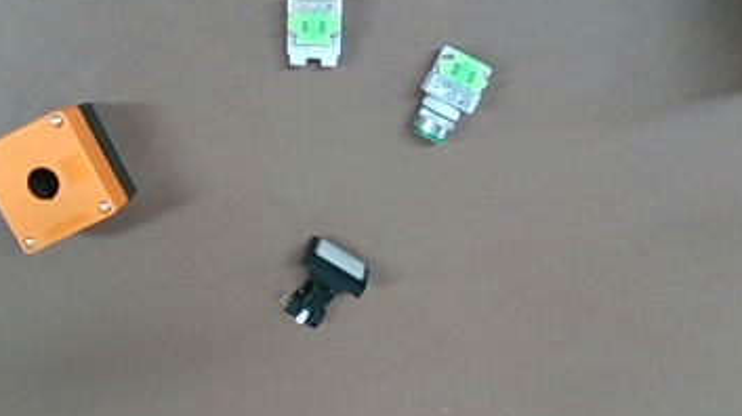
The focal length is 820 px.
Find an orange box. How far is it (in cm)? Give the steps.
Location: (57, 179)
Edges: (29, 125), (81, 231)
Apparent span = √((81 − 29)² + (231 − 125)²) = 118 px
Physical span ≈ 7.6 cm
Depth = focal length × physical span ÷ apparent span = 820 × 7.6 ÷ 118 = 52.8 cm
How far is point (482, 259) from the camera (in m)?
0.618
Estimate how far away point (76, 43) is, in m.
0.578
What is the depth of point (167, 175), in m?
0.601
